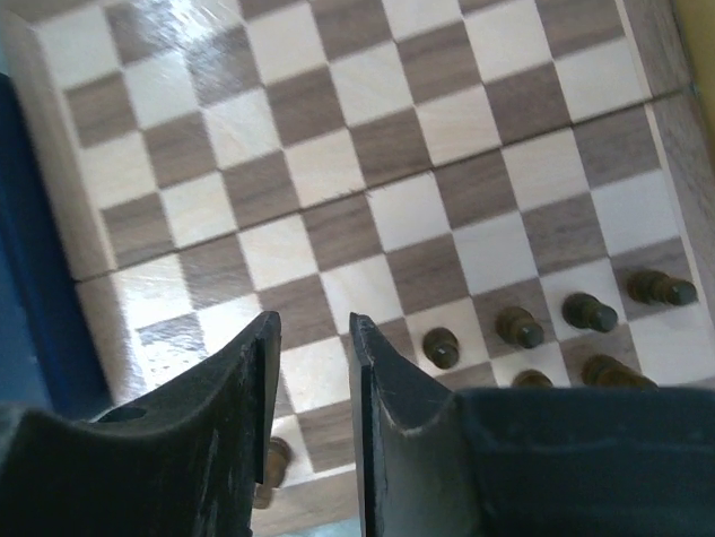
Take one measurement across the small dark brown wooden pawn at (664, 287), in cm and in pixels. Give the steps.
Physical size ≈ 2.7 cm
Edge pixels: (627, 286), (696, 289)
Apparent size = √((696 - 627)² + (289 - 286)²) = 69 px
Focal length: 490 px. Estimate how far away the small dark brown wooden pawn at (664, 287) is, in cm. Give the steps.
Distance = focal length · physical size / apparent size = 490 · 2.7 / 69 = 19.2 cm
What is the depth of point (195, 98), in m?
0.224
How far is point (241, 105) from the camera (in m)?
0.222
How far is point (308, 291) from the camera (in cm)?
22.4
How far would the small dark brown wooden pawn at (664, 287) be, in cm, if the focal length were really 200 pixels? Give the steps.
Distance = focal length · physical size / apparent size = 200 · 2.7 / 69 = 7.8 cm
